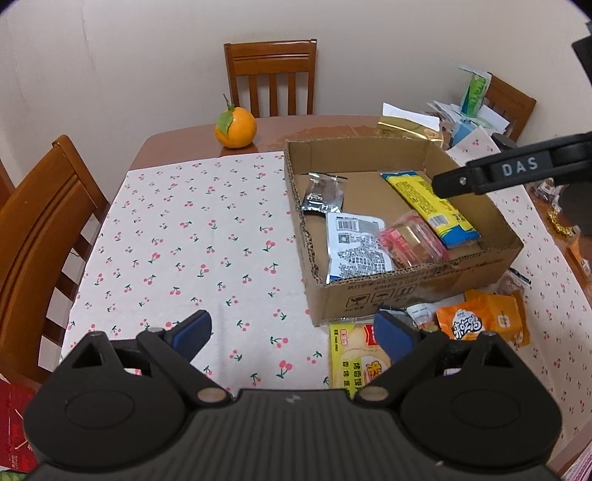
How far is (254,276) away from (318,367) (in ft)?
0.407

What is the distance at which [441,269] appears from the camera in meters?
0.222

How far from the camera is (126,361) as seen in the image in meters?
0.082

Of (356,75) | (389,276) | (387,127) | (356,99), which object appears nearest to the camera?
(389,276)

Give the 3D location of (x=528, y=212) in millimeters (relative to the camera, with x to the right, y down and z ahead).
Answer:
(459, -71, 388)

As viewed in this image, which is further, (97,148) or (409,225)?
(97,148)

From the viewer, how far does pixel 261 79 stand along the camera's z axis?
1.026 metres

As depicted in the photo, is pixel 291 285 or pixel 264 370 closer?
pixel 264 370

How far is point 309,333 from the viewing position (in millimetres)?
262

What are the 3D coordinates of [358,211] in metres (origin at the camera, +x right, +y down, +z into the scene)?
(0.087, -0.050, 0.357)

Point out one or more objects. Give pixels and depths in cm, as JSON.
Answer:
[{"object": "cherry-print tablecloth", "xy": [185, 237], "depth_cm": 34.5}]

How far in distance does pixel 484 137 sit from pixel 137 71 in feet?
4.333

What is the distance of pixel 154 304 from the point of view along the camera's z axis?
0.278 m

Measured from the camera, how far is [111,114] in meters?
1.019

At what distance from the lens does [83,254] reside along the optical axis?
395 millimetres

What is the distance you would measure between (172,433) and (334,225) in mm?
294

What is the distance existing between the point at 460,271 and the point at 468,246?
10.9cm

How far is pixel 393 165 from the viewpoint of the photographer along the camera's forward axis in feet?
1.394
